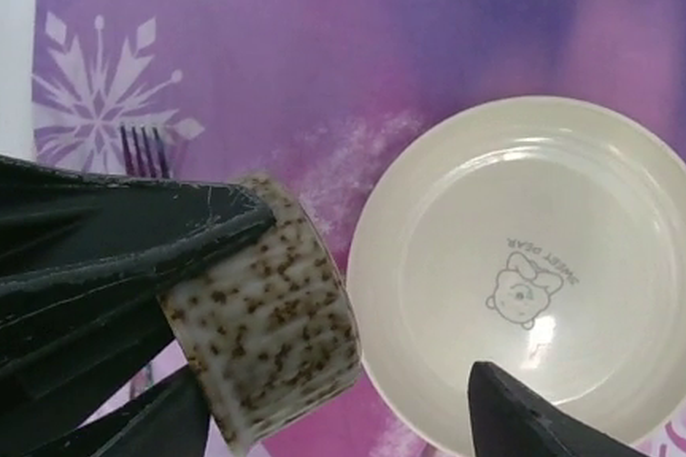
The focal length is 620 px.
**Would a person facing the camera need to reach to their left to get the plate at (539, 238)?**
Yes.

**If you stood behind the camera looking the way it points, which hand would be on the side of the plate at (539, 238): left or right?**
Right.

